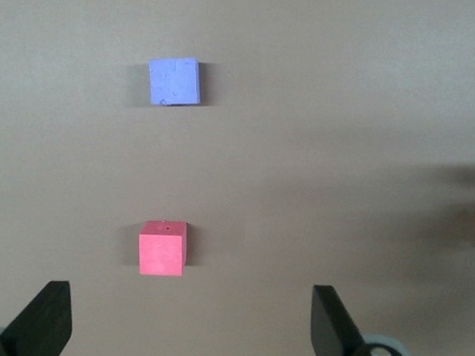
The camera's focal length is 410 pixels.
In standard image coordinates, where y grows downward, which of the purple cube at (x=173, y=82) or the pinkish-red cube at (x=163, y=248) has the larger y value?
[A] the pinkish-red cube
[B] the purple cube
[A] the pinkish-red cube
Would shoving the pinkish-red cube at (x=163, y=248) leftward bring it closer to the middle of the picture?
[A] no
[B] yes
[A] no
